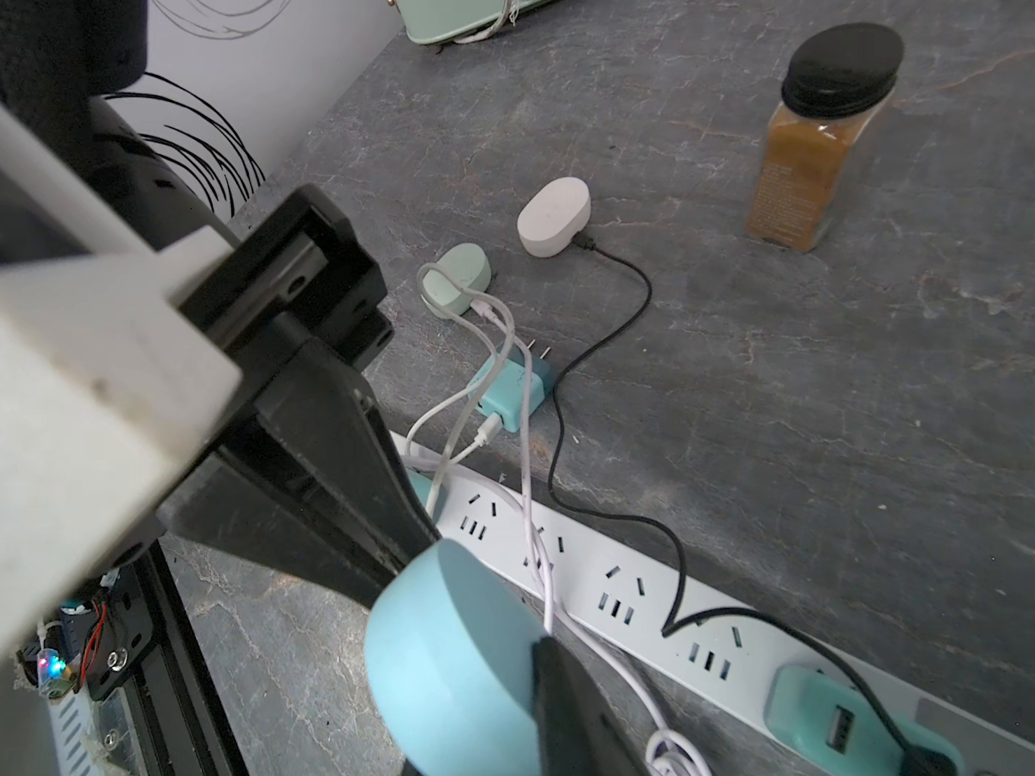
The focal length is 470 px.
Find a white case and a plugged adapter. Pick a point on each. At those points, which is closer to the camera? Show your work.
White case: pixel (555, 217), depth ≈ 38.8 cm
Plugged adapter: pixel (833, 722), depth ≈ 19.8 cm
Comparison: 19.8 < 38.8
Closer: plugged adapter
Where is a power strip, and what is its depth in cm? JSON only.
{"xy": [617, 584], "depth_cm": 26.6}
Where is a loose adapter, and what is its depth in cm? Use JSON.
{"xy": [507, 397], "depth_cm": 32.2}
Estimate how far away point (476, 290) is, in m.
0.373
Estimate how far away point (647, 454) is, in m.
0.310
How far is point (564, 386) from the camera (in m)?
0.333
